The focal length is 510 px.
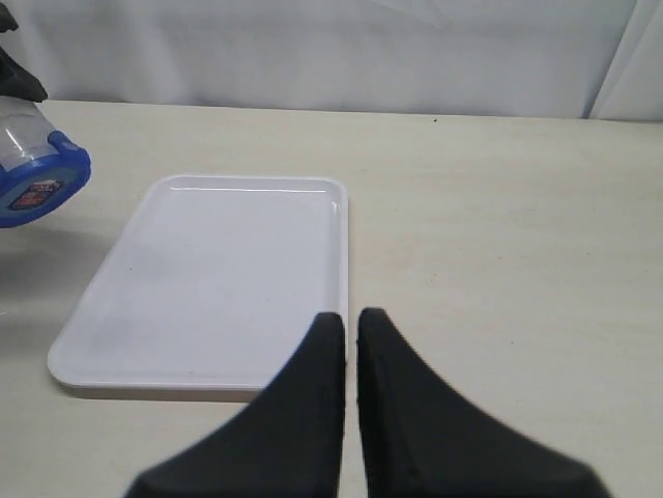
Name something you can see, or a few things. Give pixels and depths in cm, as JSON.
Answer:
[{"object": "blue lid", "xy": [41, 182], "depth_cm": 29.7}]

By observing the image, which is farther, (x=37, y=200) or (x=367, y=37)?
(x=367, y=37)

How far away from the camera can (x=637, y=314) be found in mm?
385

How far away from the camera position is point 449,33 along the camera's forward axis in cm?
61.3

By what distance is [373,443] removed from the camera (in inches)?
3.52

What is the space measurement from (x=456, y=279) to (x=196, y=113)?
1.428ft

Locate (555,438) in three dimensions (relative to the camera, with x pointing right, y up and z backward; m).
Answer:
(0.132, -0.122, -0.301)

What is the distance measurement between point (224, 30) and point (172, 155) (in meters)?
0.177

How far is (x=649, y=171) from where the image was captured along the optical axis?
0.571 metres

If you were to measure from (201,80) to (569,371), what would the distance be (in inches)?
21.92

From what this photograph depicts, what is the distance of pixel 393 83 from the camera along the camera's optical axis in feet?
2.165

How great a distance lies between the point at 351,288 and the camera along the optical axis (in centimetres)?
40.0

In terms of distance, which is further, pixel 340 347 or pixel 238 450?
pixel 340 347

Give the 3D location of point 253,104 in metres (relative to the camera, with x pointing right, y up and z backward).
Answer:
(-0.105, 0.169, -0.697)

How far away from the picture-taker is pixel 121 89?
2.300 feet

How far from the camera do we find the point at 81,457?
28.8 centimetres

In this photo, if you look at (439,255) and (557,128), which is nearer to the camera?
(439,255)

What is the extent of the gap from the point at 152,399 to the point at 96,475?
52 mm
